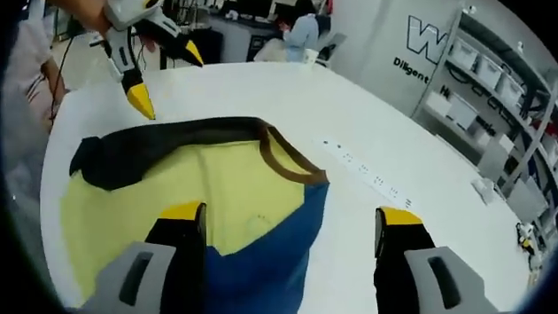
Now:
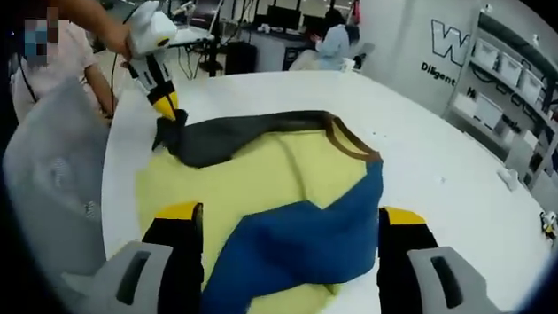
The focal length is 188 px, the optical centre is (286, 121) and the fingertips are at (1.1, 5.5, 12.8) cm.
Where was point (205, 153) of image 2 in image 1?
[116, 172]
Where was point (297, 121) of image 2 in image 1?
[222, 132]
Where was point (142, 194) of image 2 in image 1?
[63, 222]
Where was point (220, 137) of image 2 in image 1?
[134, 152]
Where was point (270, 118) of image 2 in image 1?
[192, 127]
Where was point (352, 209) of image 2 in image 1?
[276, 254]
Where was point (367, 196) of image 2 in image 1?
[298, 235]
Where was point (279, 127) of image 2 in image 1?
[201, 138]
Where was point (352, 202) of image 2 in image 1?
[277, 244]
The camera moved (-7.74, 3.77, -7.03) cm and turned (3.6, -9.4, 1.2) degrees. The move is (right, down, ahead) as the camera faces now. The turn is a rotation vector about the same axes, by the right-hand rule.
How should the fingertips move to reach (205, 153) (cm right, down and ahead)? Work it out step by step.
Same point in image 1: (116, 172)
Lens distortion: too large to triangulate
Depth by eye ~ 28.1 cm
Right of the camera ~ -13.1 cm
Down from the camera ~ 5.2 cm
From the fingertips = (right, down, depth) - fingertips = (-13.1, 5.2, 28.1) - (1.1, 5.5, 12.8) = (-14.2, -0.3, 15.3) cm
Between the fingers? no
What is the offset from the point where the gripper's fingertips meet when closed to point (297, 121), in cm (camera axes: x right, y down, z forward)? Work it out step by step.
Same point in image 1: (222, 132)
Lens distortion: small
Without the rotation = (222, 132) rotated by (-3.6, 9.4, -1.2) degrees = (255, 144)
Disparity in x = 255 - 297 = -42 px
Pixels from centre = 255 - 286 = -31 px
Depth = (focal length * move right - pixels from centre * move ahead) / disparity = (188 * (-7.74) - (-31) * (-7.03)) / (-42) = (-1455.12 - 217.93) / (-42) = -1673.05 / (-42) = 39.8 cm
Right of the camera ~ 2.2 cm
Down from the camera ~ 0.1 cm
From the fingertips = (right, down, depth) - fingertips = (2.2, 0.1, 39.8) - (1.1, 5.5, 12.8) = (1.1, -5.4, 27.0) cm
Between the fingers? no
